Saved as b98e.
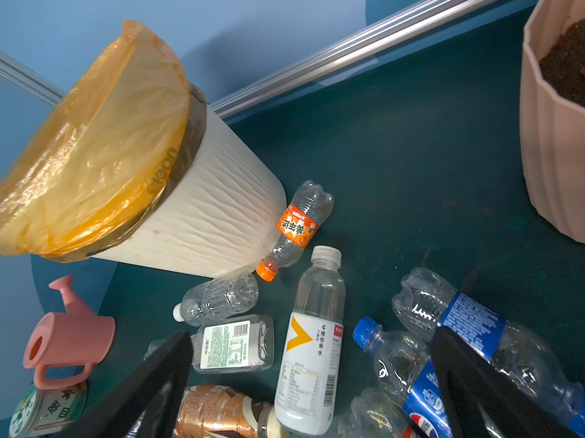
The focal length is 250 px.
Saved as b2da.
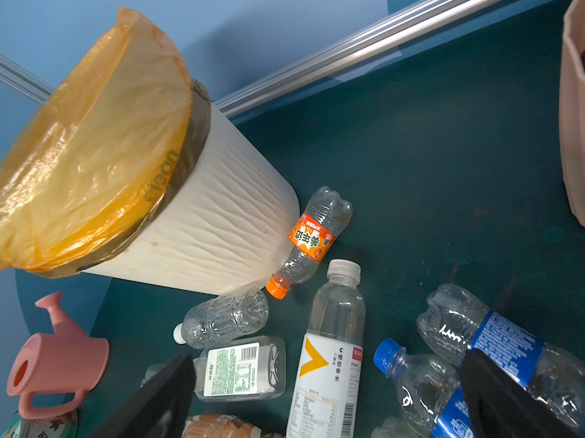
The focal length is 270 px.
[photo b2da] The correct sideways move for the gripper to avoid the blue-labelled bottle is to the left.
